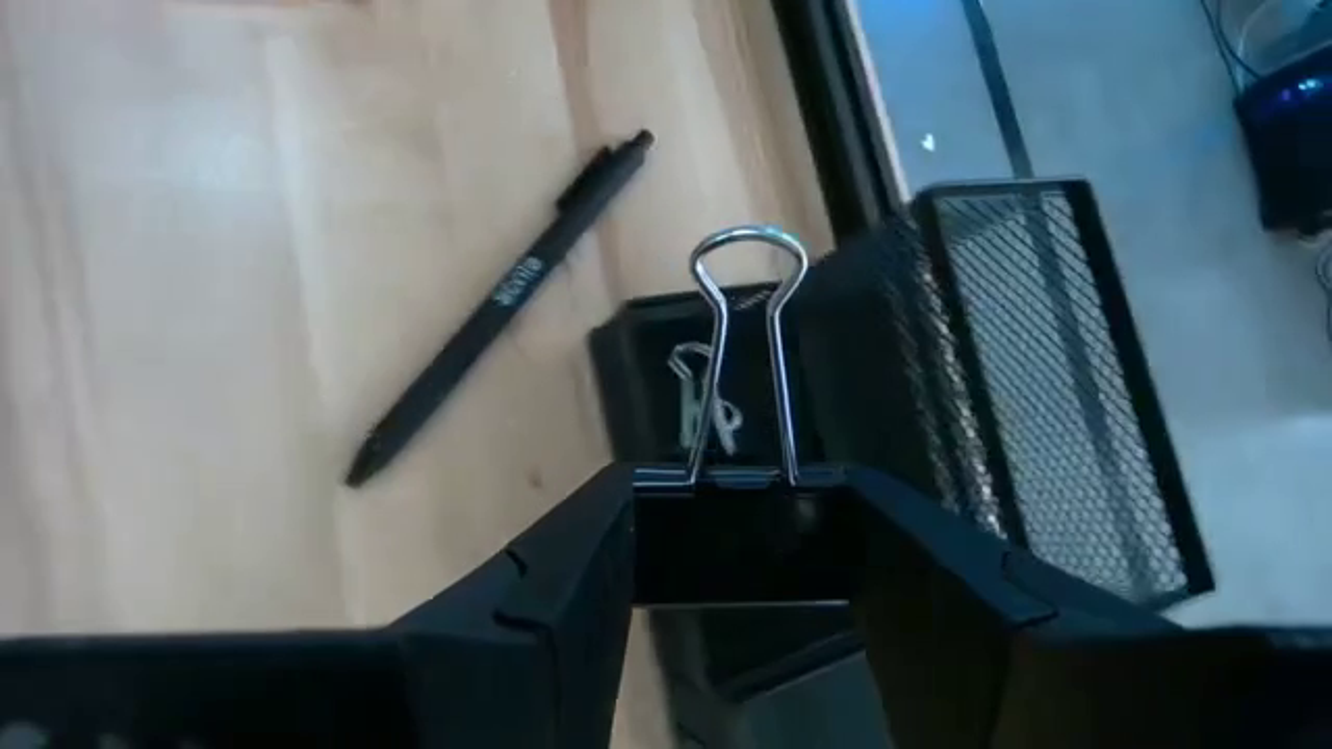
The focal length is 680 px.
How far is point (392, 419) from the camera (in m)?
0.18
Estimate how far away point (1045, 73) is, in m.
1.73
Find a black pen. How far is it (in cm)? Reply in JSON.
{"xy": [612, 167], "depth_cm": 22.2}
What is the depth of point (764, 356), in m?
0.21
